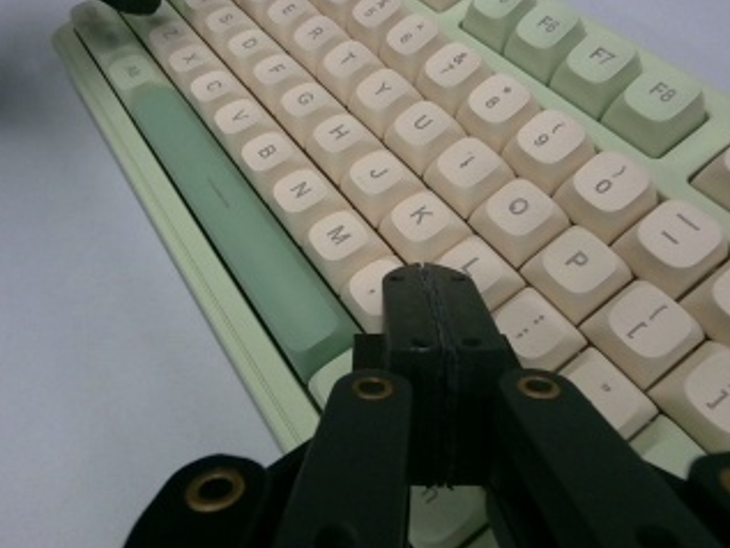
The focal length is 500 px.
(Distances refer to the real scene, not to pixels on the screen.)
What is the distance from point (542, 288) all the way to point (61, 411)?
13.7cm

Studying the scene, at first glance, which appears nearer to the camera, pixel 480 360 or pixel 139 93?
pixel 480 360

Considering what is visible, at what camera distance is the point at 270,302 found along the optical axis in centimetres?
12.1

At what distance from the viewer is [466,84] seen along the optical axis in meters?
0.14

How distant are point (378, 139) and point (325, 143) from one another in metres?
0.02

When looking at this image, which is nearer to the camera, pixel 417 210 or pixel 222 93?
pixel 417 210

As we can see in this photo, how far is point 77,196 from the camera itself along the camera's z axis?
189 millimetres

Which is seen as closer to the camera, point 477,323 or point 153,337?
point 477,323

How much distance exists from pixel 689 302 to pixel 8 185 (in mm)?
233

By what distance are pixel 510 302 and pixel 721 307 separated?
0.132 feet

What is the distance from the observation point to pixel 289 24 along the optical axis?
6.66 inches

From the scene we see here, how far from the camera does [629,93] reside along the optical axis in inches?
4.74

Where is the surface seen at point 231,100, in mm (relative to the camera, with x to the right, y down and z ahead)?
(-42, -54, 157)

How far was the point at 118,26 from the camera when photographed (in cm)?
19.0

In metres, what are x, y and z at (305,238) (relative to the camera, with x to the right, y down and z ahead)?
(-0.015, -0.009, 0.128)

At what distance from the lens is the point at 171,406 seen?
0.14 m

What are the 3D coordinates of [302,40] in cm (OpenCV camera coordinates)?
(-2.0, -7.6, 16.3)

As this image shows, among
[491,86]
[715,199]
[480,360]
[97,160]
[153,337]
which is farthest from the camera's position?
[97,160]

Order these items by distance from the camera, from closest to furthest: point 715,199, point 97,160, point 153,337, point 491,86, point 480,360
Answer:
1. point 480,360
2. point 715,199
3. point 491,86
4. point 153,337
5. point 97,160

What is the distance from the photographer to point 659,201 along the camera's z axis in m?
0.12

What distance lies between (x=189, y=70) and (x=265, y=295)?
9.1 centimetres

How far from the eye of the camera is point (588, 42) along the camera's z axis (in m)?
0.13

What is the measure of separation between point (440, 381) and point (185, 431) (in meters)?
0.09
